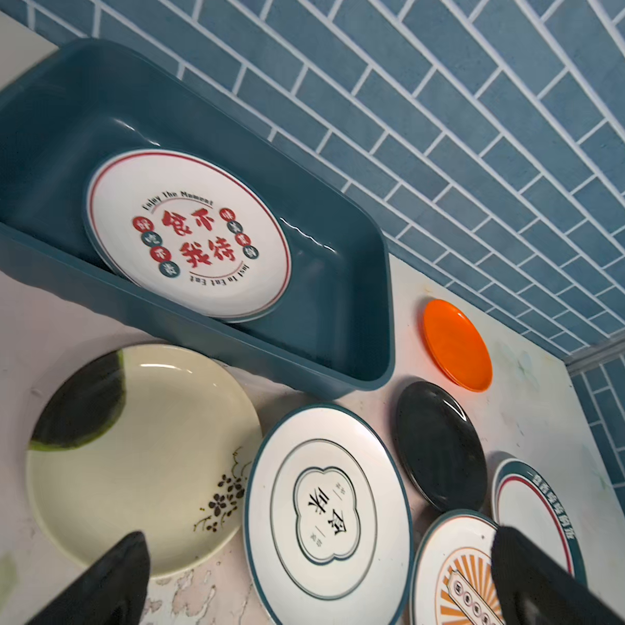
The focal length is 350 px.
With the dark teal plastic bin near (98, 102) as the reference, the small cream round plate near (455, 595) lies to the right in the picture.
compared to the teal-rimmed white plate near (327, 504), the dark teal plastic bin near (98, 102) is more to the left in this shot.
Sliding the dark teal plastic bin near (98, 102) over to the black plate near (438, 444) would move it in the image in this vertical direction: down.
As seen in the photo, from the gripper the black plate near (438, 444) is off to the right.
